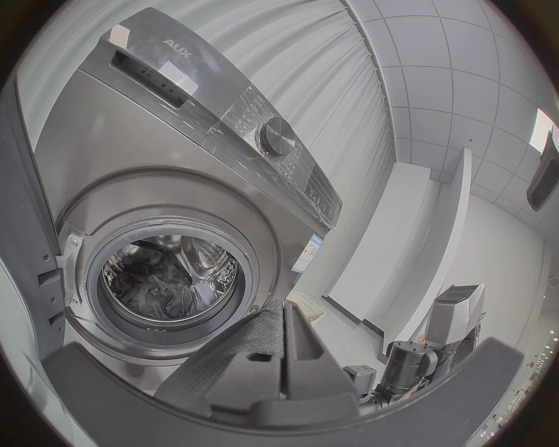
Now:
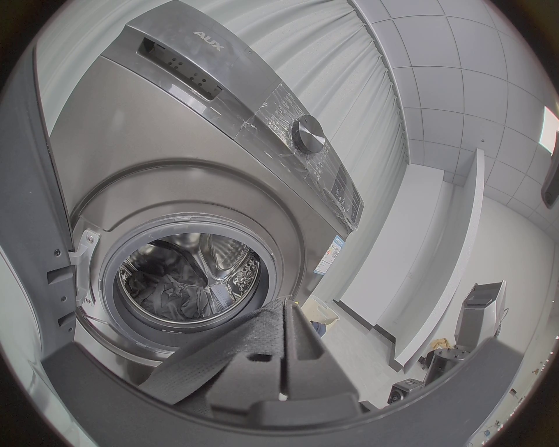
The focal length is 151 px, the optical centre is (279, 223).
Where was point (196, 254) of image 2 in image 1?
[179, 254]
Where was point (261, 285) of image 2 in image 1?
[240, 283]
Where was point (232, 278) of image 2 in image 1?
[215, 276]
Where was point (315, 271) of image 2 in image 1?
[293, 269]
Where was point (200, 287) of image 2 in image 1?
[184, 286]
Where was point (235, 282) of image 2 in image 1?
[219, 280]
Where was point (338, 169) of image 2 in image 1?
[312, 169]
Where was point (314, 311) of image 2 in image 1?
[300, 307]
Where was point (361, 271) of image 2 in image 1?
[349, 267]
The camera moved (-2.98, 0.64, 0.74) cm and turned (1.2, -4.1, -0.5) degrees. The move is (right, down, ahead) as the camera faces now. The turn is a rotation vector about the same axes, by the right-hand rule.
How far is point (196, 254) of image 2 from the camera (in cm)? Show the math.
In image 1: (179, 254)
Lens distortion: too large to triangulate
Depth ≈ 47.5 cm
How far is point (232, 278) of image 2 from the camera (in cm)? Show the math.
In image 1: (215, 276)
Lens distortion: small
Corrected for the turn = (215, 276) rotated by (-1.2, 4.1, 0.5) degrees = (227, 278)
Disparity in x = 227 − 232 = -5 px, too small to triangulate
Depth ≈ 59.3 cm
